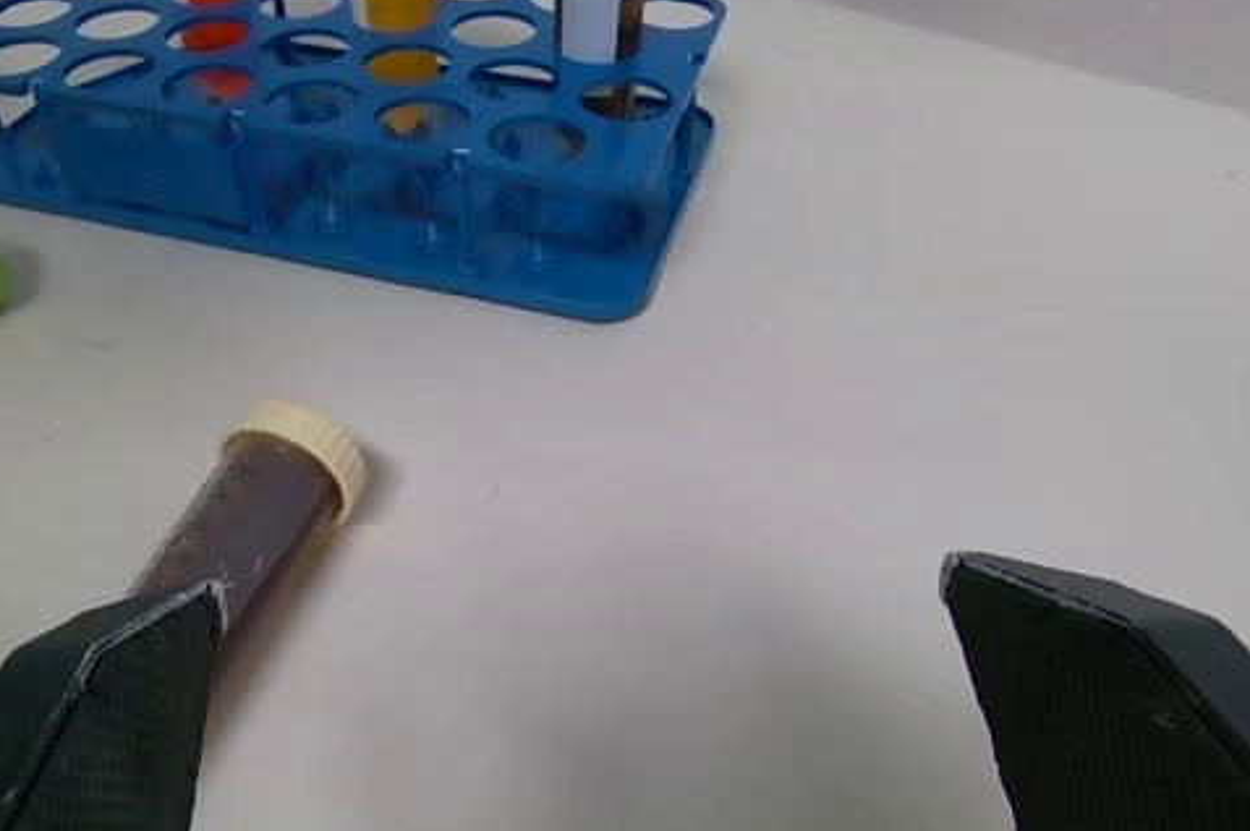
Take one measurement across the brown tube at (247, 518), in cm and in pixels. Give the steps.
Actual size ≈ 2.7 cm
Opposite edges: (202, 489), (301, 553)
Size in the image = sqrt((301 - 202)^2 + (553 - 489)^2) = 118 px
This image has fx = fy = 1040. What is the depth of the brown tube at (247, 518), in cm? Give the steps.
Distance = focal length * actual size / size in the image = 1040 * 2.7 / 118 = 23.8 cm
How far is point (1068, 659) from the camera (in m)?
0.08
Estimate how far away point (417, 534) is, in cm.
24.8
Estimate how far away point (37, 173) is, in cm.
34.9
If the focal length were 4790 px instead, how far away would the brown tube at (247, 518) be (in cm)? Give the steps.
Distance = focal length * actual size / size in the image = 4790 * 2.7 / 118 = 109.6 cm
